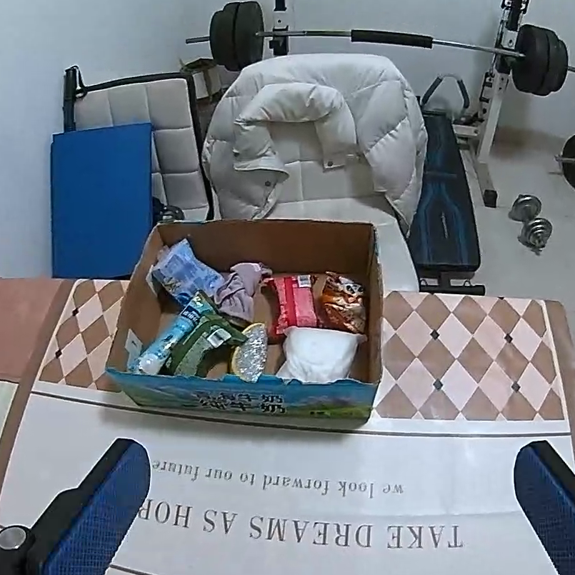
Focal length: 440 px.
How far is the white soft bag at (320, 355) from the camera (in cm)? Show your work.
True span ~ 9.4 cm
Edge pixels: (284, 349), (352, 362)
Span in the image = sqrt((352 - 284)**2 + (362 - 349)**2) = 69 px
Distance = focal length * true span / span in the image = 440 * 9.4 / 69 = 59.9 cm
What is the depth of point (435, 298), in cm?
72.8
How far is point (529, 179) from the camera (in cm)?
215.4
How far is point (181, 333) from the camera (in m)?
0.627
